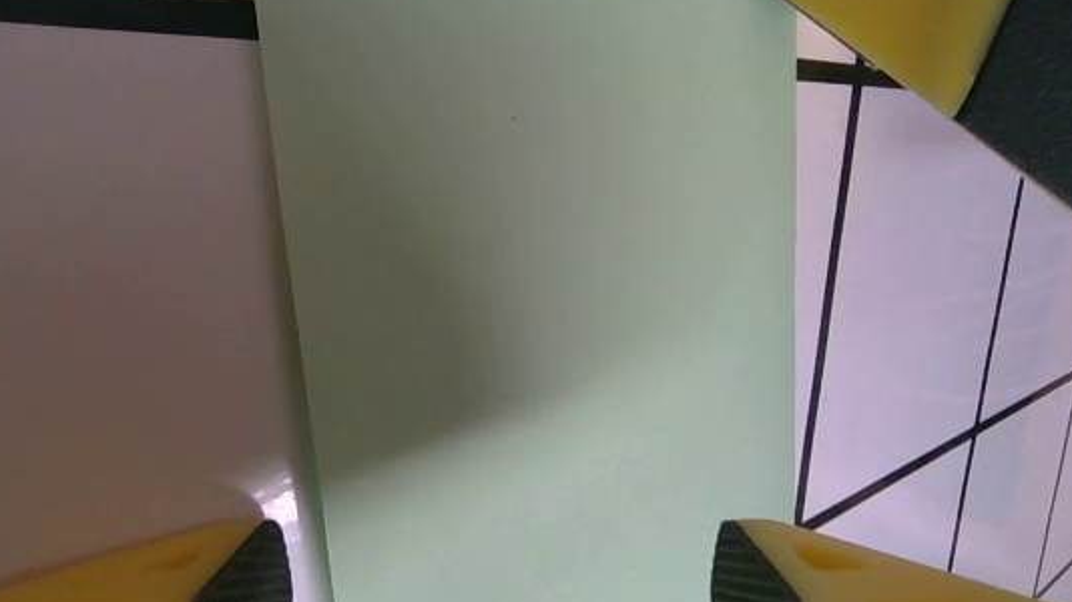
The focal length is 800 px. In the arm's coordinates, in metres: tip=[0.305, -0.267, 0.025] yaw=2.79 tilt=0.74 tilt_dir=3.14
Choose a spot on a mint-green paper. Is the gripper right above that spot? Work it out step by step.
Mint-green paper: pixel (528, 41)
Where the gripper would land: (418, 499)
Offset right in the image ≈ 0.018 m
Offset up in the image ≈ 0.060 m
Image right, in the arm's axes = (cos(yaw), sin(yaw)) = (cos(2.79), sin(2.79)) = (-0.939, 0.344)
Image up, in the arm's axes = (-sin(yaw), cos(yaw)) = (-0.344, -0.939)
Move = offset right × image right + offset up × image up = 0.018 × (-0.939, 0.344) + 0.060 × (-0.344, -0.939) = (-0.038, -0.050) m
Target = tip + move = (0.305, -0.267) + (-0.038, -0.050) = (0.267, -0.317) m
Length of the move = √((-0.038)² + (-0.050)²) = 0.063 m
Lined up (within 0.02 m)? 0.063 ≥ 0.02, so no
